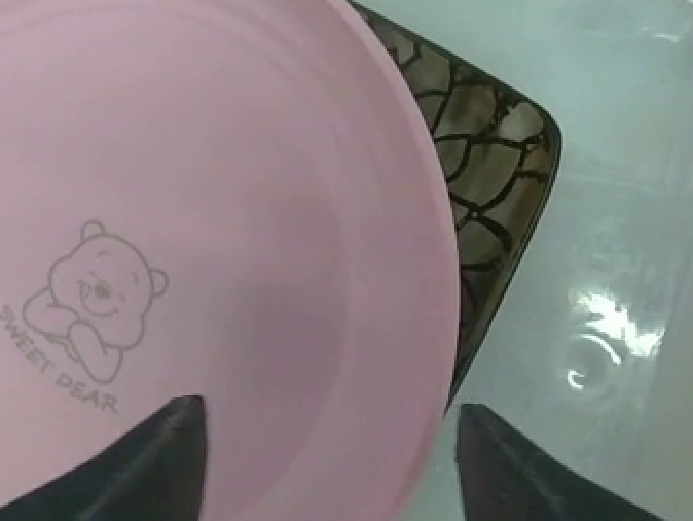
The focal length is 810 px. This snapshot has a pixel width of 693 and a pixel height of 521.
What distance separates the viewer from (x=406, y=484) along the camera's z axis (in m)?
0.175

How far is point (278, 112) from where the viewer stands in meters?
0.198

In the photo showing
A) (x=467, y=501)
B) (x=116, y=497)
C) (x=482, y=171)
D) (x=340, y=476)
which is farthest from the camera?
(x=482, y=171)

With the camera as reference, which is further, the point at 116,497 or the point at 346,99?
the point at 346,99

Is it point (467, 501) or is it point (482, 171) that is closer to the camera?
point (467, 501)

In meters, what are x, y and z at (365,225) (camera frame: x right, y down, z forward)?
(0.004, -0.008, 0.189)

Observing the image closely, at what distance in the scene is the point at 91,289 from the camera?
0.701ft

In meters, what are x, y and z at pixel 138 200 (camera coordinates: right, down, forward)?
(-0.054, -0.015, 0.211)

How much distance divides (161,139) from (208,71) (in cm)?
2.1

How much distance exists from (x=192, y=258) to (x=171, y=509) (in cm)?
9.4

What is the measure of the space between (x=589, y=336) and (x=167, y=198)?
124 mm

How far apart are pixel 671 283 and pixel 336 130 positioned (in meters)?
0.107

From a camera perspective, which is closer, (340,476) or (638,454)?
(340,476)

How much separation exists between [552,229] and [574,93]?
0.039 meters

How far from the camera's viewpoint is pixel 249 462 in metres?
0.196

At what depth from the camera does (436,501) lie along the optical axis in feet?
0.793

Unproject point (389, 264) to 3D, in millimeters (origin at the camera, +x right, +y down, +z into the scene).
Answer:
(10, 1, 185)

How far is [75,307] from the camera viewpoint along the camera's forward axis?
8.43 inches

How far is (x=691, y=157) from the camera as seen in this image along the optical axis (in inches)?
8.91

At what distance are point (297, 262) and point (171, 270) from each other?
0.114 feet

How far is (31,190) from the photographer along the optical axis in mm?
218

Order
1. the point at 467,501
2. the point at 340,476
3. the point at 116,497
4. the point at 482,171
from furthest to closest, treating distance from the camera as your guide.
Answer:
the point at 482,171 → the point at 340,476 → the point at 467,501 → the point at 116,497

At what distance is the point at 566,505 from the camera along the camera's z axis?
0.304ft
